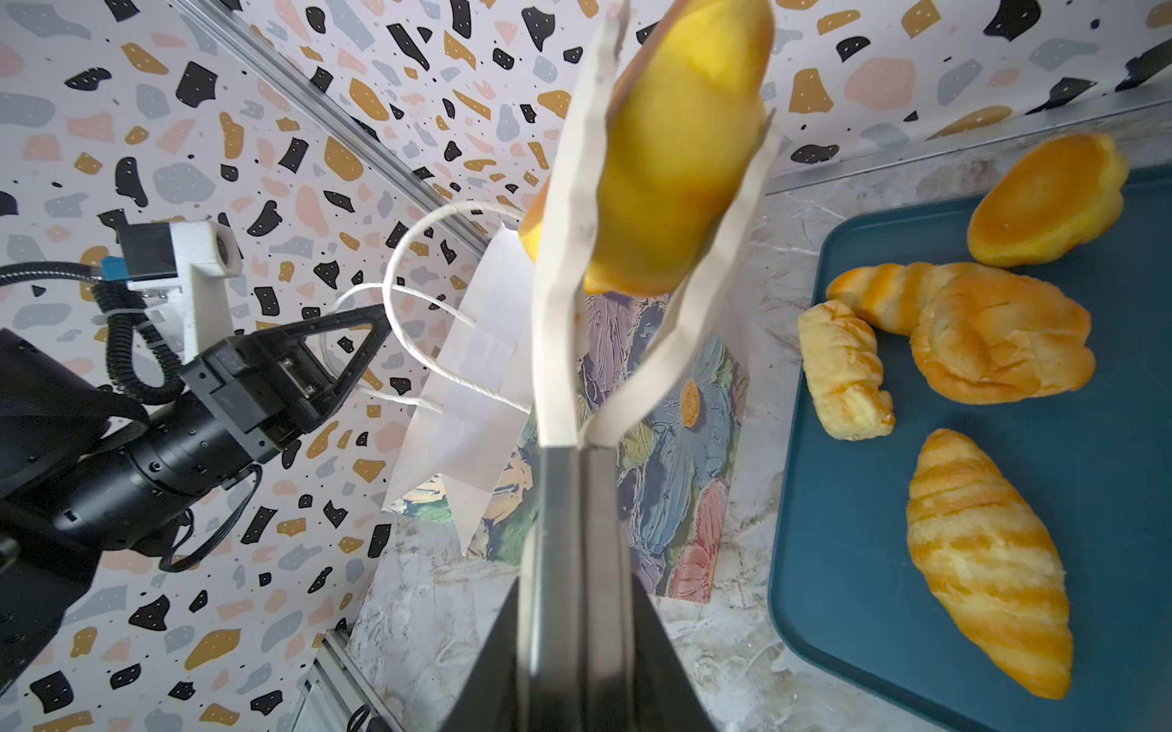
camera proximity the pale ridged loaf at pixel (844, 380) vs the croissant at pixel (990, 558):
The croissant.
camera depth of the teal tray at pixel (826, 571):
32.2cm.
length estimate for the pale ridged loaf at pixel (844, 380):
10.9cm.
